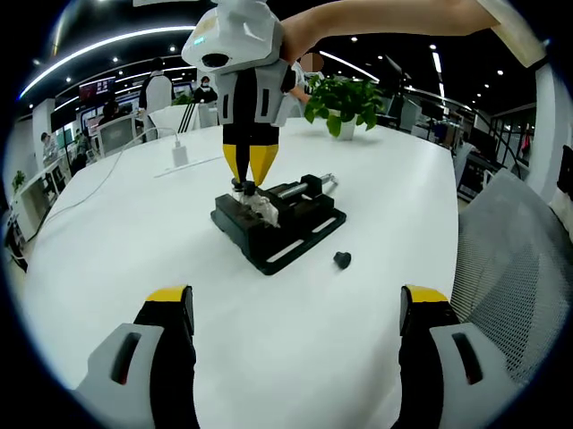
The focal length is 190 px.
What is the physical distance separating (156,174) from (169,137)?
1.972ft

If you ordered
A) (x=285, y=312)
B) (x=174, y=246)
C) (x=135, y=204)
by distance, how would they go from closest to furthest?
(x=285, y=312), (x=174, y=246), (x=135, y=204)

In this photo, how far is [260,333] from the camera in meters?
0.128

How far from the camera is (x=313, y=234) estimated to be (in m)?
0.233

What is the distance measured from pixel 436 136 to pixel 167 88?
564.4 cm

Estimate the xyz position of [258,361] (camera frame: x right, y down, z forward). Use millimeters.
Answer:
(-27, 116, 107)

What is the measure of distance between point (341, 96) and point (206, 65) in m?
0.672

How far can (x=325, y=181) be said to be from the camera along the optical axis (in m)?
0.303

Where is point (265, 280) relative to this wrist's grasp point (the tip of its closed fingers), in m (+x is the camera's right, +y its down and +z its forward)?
(-0.031, 0.012, 0.061)

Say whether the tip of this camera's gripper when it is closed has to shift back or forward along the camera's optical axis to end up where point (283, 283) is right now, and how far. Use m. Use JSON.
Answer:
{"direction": "forward", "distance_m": 0.059}

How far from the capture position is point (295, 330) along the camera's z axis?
0.133m

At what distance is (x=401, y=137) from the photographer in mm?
1211

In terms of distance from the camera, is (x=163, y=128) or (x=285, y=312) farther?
(x=163, y=128)

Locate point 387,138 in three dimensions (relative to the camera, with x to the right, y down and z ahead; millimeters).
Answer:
(576, -432, 1006)

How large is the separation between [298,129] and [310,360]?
37.65 inches

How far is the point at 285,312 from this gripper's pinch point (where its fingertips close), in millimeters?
47

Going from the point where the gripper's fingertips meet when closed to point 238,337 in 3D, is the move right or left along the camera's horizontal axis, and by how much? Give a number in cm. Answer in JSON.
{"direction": "left", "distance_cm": 4.8}

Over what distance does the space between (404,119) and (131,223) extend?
5.938 metres

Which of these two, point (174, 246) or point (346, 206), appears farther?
point (346, 206)

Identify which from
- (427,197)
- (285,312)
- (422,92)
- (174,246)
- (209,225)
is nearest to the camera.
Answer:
(285,312)

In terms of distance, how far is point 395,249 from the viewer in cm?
21.8

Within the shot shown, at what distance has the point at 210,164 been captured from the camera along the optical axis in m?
0.442

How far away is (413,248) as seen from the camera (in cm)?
22.1

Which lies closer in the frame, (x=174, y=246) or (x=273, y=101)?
(x=273, y=101)

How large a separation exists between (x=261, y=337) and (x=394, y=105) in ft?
6.984

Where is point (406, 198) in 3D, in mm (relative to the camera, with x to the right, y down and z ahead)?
(233, -20, 343)

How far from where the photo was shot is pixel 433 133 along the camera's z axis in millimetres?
3735
